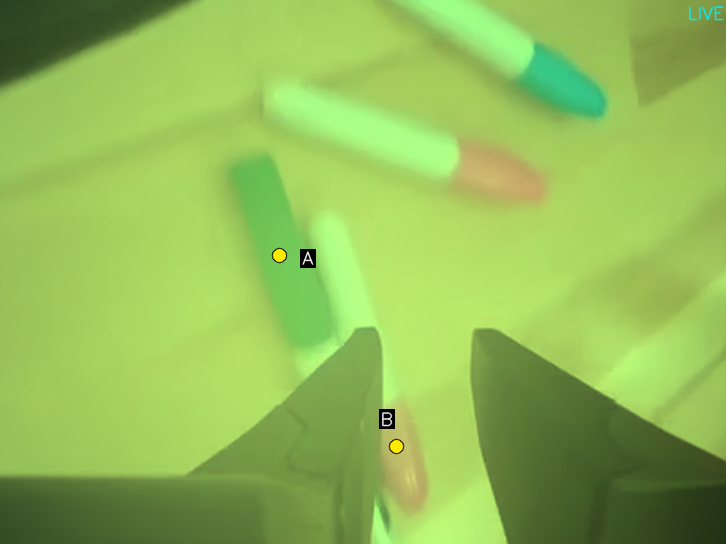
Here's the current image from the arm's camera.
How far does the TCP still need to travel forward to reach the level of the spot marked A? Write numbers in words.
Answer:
three centimetres
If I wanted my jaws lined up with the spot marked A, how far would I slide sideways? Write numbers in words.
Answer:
left: three centimetres
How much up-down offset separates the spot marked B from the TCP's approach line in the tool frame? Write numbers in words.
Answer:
down: five centimetres
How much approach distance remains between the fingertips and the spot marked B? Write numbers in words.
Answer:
four centimetres
